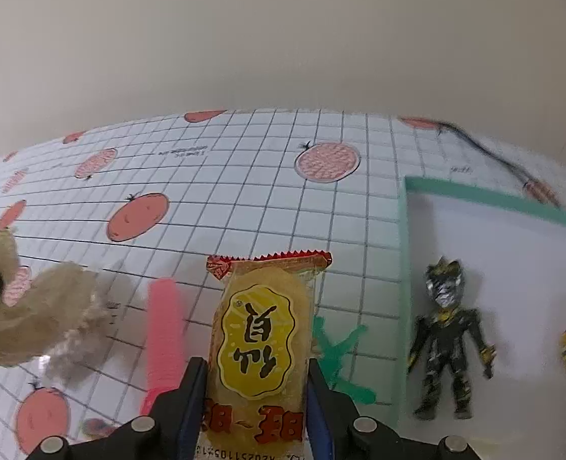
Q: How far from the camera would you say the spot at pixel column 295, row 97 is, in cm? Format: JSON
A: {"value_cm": 38}
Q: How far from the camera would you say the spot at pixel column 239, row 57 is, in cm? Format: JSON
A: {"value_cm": 35}
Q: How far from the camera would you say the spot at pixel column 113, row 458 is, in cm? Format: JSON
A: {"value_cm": 5}
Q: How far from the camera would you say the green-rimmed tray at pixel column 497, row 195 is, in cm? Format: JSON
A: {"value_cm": 24}
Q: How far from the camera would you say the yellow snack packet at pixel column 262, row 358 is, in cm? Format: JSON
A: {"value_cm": 10}
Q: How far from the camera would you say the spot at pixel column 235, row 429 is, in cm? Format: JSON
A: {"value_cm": 9}
